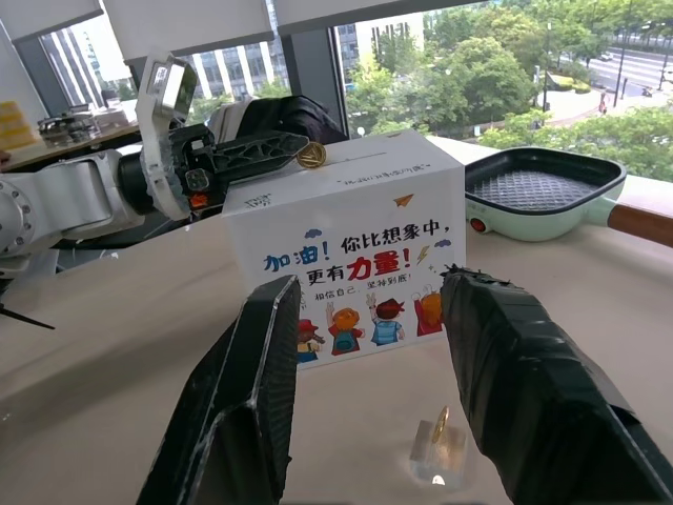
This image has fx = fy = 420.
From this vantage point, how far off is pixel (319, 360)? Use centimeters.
I'd estimate 34.4 cm.

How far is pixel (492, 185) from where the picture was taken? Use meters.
Its depth is about 0.511 m.

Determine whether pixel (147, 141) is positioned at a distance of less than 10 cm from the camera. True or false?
false

